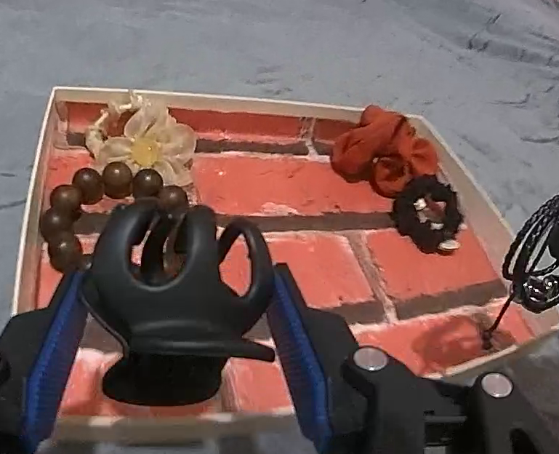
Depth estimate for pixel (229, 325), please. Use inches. 4.1
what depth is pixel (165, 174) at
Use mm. 285
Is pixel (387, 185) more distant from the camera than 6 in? Yes
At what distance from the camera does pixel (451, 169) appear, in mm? 378
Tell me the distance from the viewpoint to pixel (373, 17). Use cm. 74.1
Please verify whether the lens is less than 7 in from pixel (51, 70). No
